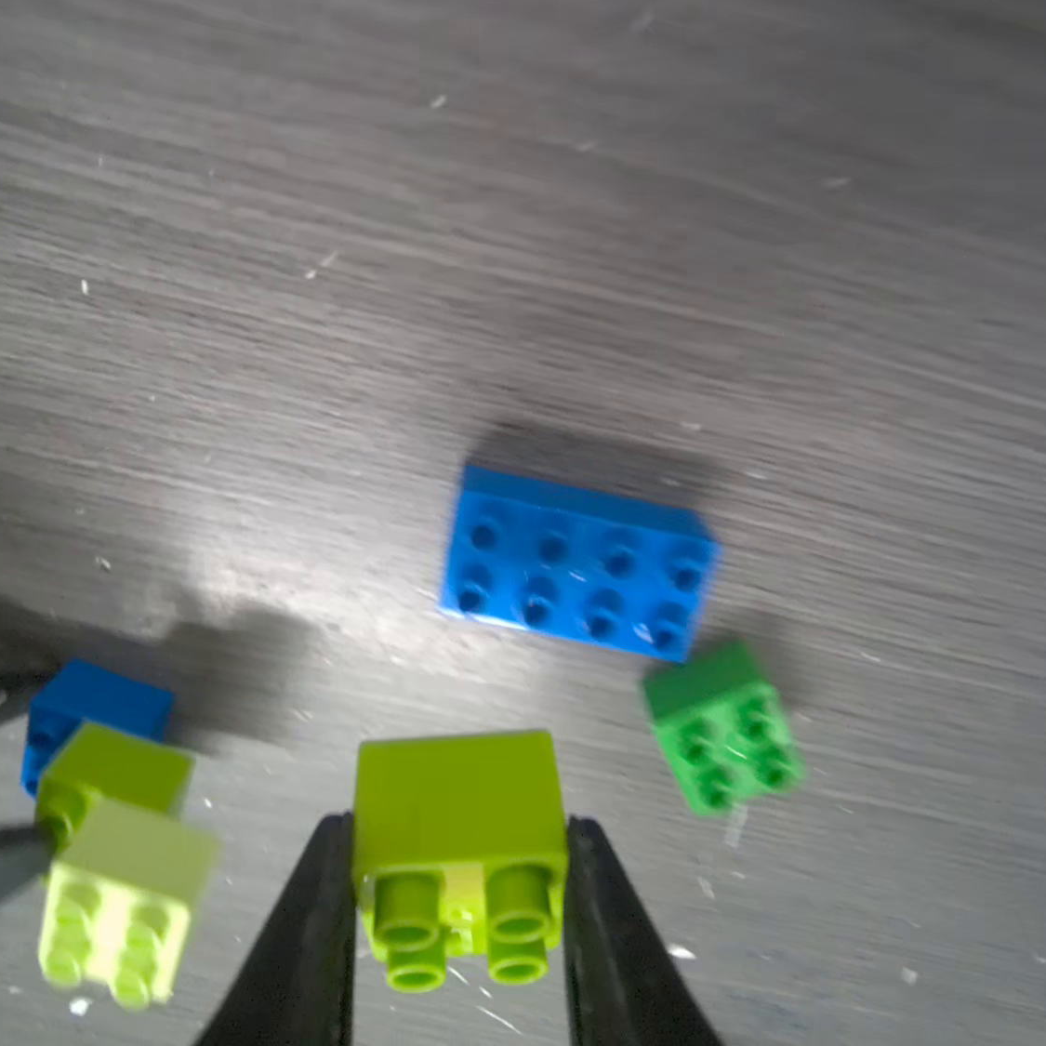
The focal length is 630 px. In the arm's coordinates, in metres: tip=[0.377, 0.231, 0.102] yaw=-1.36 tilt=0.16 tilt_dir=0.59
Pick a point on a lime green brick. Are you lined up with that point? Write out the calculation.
Lime green brick: at (462, 854)
Where the gripper would land: (486, 823)
Gap right in the picture ≈ -0.003 m
Gap up in the picture ≈ -0.003 m
Picture right, in the arm's axes = (cos(yaw), sin(yaw)) = (cos(-1.36), sin(-1.36)) = (0.209, -0.978)
Picture up, in the arm's axes = (-sin(yaw), cos(yaw)) = (0.978, 0.209)
Move = gap right × picture right + gap up × picture up = -0.003 × (0.209, -0.978) + (-0.003) × (0.978, 0.209) = (-0.004, 0.002) m
New position = tip + move = (0.377, 0.231) + (-0.004, 0.002) = (0.373, 0.233) m
Length of the move = √((-0.004)² + 0.002²) = 0.004 m
Lined up (within 0.02 m)? 0.004 < 0.02, so yes
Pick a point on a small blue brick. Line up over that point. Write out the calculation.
Small blue brick: at (574, 563)
Where the gripper would land: (486, 823)
Gap right in the picture ≈ 0.018 m
Gap up in the picture ≈ 0.016 m
Picture right, in the arm's axes = (cos(yaw), sin(yaw)) = (cos(-1.36), sin(-1.36)) = (0.209, -0.978)
Picture up, in the arm's axes = (-sin(yaw), cos(yaw)) = (0.978, 0.209)
Move = gap right × picture right + gap up × picture up = 0.018 × (0.209, -0.978) + 0.016 × (0.978, 0.209) = (0.019, -0.014) m
New position = tip + move = (0.377, 0.231) + (0.019, -0.014) = (0.396, 0.217) m
Length of the move = √(0.019² + (-0.014)²) = 0.024 m
Already lined up (within 0.02 m)? 0.024 ≥ 0.02, so no
